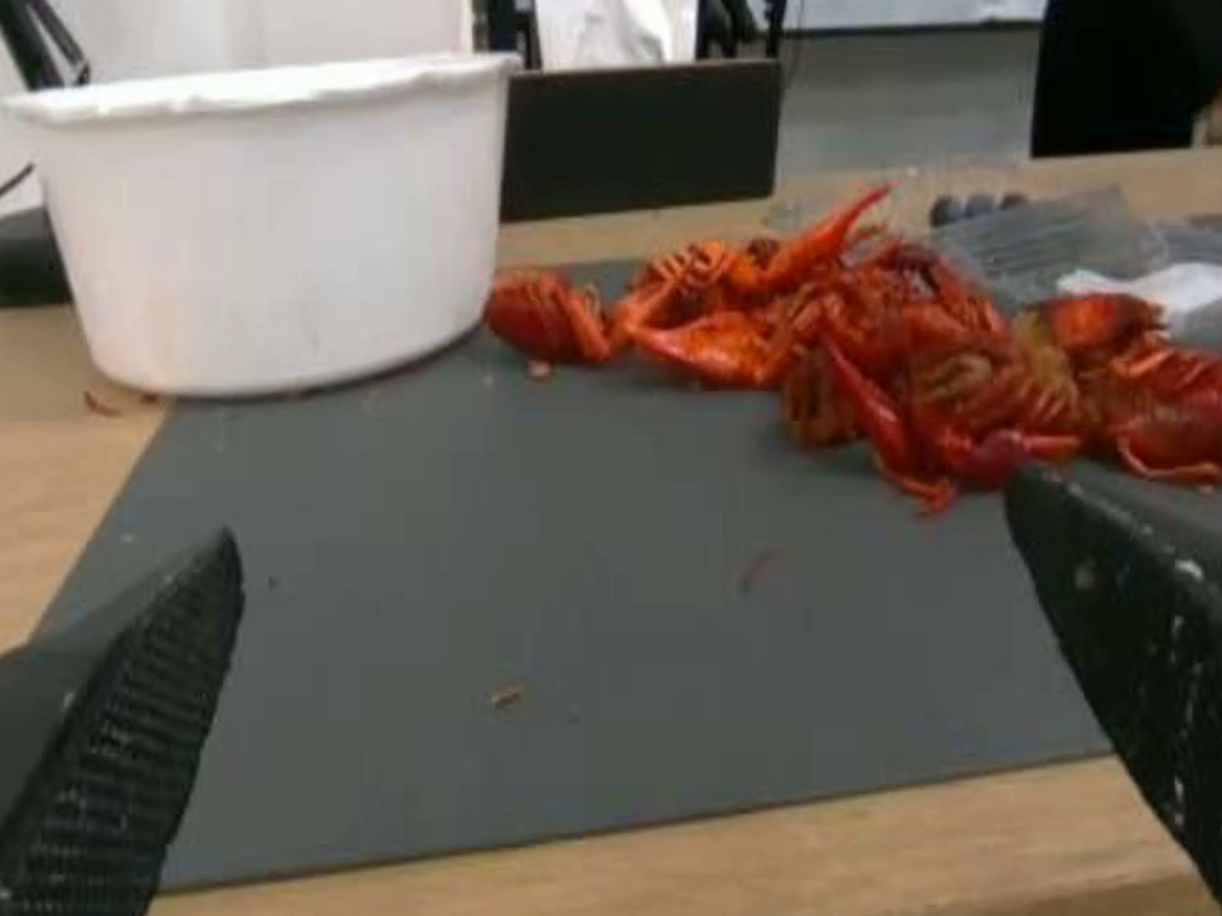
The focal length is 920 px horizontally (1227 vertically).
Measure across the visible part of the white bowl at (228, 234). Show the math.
Real size ≈ 17.9 cm
Edge pixels: (62, 250), (498, 209)
Apparent size = √((498 - 62)² + (250 - 209)²) = 438 px
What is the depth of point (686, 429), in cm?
32.1
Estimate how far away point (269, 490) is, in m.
0.300
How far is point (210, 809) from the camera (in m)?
0.181
